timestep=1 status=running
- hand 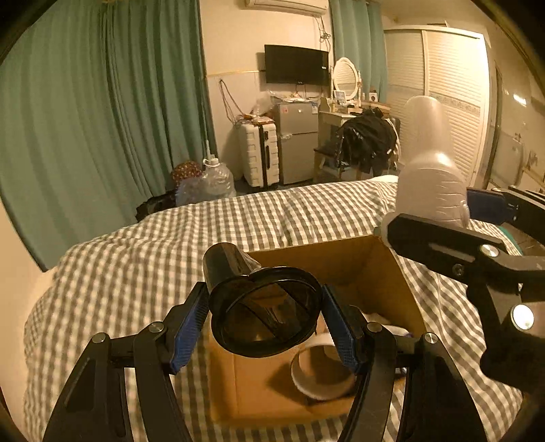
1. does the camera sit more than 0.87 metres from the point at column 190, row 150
yes
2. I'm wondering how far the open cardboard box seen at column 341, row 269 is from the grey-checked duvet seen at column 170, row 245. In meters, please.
0.27
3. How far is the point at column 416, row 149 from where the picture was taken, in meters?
0.07
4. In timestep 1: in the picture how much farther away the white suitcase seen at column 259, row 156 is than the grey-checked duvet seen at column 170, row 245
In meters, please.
1.33
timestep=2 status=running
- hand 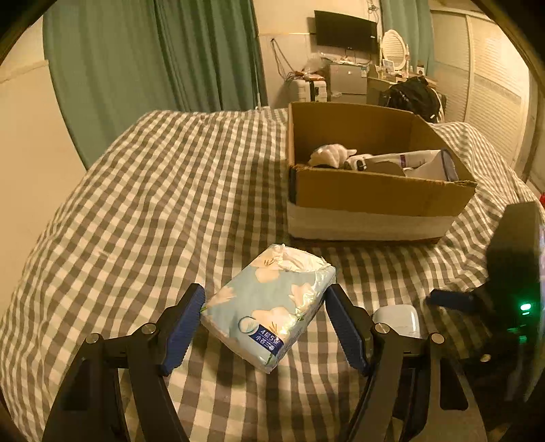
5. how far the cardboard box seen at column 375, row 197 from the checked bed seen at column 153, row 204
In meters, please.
0.21
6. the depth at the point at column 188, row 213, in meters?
0.23
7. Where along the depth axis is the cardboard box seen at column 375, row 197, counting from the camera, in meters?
0.16
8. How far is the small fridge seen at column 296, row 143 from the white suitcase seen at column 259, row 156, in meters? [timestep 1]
0.37
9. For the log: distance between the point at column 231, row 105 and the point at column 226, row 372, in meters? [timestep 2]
2.29
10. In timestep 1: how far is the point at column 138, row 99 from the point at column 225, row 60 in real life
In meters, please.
0.87
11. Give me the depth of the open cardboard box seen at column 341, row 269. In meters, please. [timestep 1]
0.27
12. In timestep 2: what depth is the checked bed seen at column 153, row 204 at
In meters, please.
0.20
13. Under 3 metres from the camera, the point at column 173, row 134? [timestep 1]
yes
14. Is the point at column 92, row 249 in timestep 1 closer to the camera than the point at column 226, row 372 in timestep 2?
no
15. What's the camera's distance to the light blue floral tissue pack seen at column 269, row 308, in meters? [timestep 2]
0.10
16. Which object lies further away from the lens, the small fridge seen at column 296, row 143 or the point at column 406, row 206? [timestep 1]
small fridge seen at column 296, row 143
